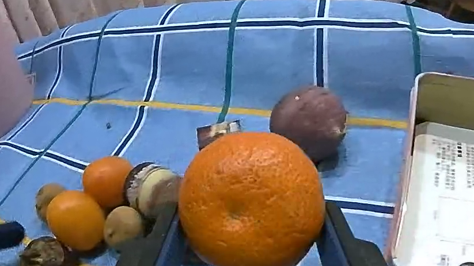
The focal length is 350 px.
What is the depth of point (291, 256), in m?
0.098
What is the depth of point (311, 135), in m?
0.213
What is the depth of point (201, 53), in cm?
31.2
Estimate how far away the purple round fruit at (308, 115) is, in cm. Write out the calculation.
Real span ≈ 4.6 cm
Opposite edges: (282, 97), (342, 139)
Span in the image = √((342 − 282)² + (139 − 97)²) = 73 px
Distance = focal length × real span ÷ span in the image = 350 × 4.6 ÷ 73 = 22.1 cm
